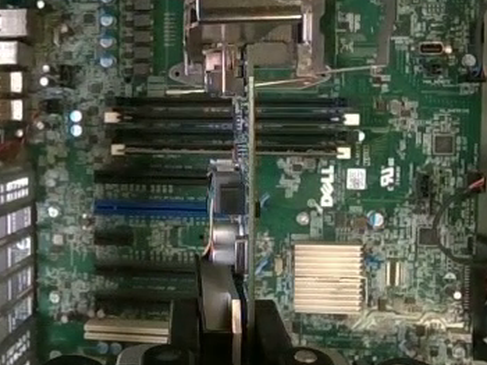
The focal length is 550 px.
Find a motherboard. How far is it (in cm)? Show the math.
Location: (368, 144)
Opposite edges: (25, 119), (478, 126)
Size in the image = √((478 − 25)² + (126 − 119)²) = 453 px
Actual size ≈ 28.6 cm
Distance from the camera = focal length × actual size ÷ size in the image = 550 × 28.6 ÷ 453 = 34.7 cm
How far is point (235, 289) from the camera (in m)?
0.142
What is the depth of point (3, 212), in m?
0.321
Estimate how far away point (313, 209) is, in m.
0.347
